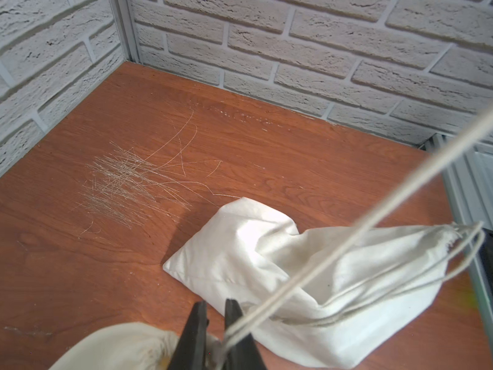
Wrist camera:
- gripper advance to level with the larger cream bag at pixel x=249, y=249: 10 cm.
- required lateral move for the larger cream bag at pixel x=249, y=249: Right.
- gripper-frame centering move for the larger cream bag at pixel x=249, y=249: Right 3 cm, down 5 cm.
